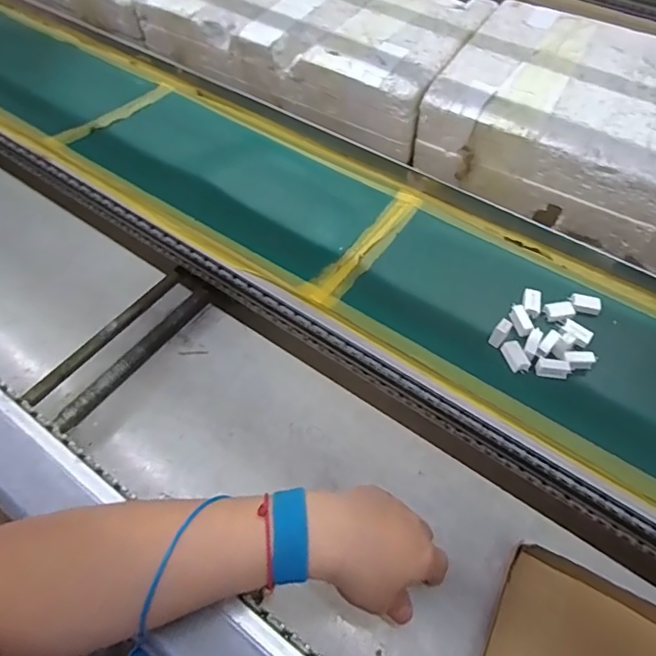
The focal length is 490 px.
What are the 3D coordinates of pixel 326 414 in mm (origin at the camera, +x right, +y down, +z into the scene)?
(2, 84, 527)

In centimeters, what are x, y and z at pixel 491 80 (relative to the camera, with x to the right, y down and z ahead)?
(20.0, -30.1, 54.4)

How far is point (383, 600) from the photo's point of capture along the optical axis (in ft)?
1.157

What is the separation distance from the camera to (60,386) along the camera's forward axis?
545mm

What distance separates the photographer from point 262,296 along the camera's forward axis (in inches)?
19.16

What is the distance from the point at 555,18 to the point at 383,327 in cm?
53.4

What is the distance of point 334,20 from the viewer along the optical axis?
62.5cm

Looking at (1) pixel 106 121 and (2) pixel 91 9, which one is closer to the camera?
(1) pixel 106 121

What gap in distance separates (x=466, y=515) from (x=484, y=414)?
117 mm

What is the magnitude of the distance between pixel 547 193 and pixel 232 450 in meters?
0.440

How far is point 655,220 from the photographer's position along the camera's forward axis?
484 millimetres

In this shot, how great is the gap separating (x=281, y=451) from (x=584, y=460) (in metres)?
0.275

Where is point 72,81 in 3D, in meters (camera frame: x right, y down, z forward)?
(-0.518, -0.506, 0.998)

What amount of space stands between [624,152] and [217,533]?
503mm

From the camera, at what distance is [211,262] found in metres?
0.508

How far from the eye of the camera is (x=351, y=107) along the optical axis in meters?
0.604

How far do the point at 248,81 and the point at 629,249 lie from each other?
563 mm

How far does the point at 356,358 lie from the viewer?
0.449 metres

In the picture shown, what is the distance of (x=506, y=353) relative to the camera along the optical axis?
1.377 feet

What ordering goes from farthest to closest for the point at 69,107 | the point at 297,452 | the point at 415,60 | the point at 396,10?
the point at 69,107
the point at 396,10
the point at 415,60
the point at 297,452

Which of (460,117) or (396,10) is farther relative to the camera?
(396,10)

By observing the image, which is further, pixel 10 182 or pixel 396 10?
pixel 10 182

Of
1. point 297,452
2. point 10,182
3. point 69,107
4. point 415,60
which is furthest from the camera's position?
point 69,107
